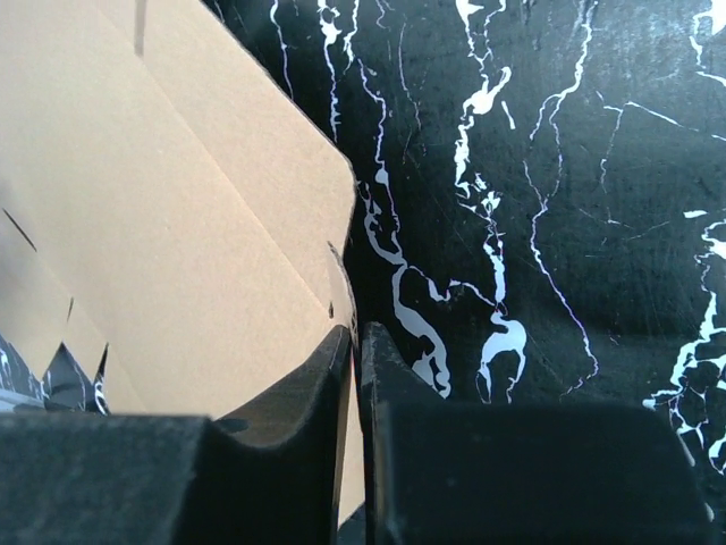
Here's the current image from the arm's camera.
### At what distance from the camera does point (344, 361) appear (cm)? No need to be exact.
11 cm

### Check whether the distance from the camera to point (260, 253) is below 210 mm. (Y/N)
N

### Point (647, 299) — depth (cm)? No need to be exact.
17 cm

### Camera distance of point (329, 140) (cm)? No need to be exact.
24 cm

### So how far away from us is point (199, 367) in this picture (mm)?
321 mm

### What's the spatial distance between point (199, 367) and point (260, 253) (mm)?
106 mm

